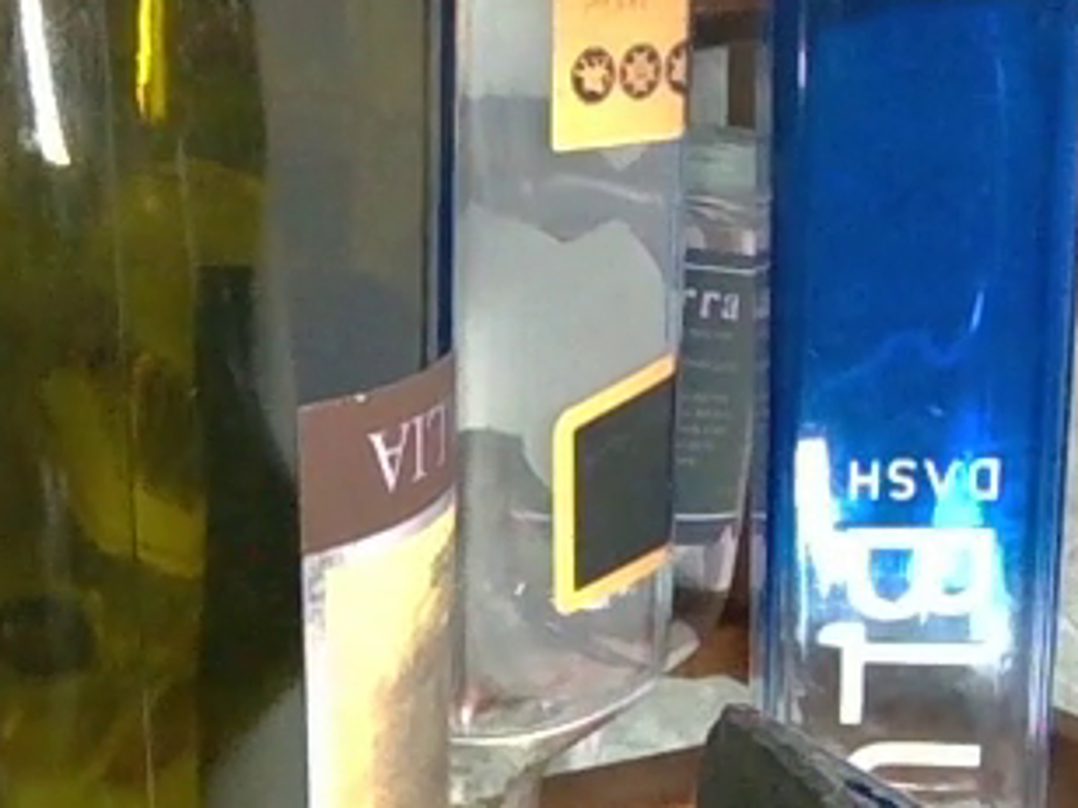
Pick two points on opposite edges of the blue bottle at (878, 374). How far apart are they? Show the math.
True size ≈ 5.8 cm
Opposite edges: (771, 368), (1068, 385)
Apparent size = √((1068 − 771)² + (385 − 368)²) = 297 px
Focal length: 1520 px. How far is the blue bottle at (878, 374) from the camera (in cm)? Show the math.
Depth = focal length × true size ÷ apparent size = 1520 × 5.8 ÷ 297 = 29.7 cm
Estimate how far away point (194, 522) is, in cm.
14.3
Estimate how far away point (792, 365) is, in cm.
31.3
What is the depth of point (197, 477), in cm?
14.2
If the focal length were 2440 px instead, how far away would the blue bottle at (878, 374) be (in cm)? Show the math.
Depth = focal length × true size ÷ apparent size = 2440 × 5.8 ÷ 297 = 47.6 cm
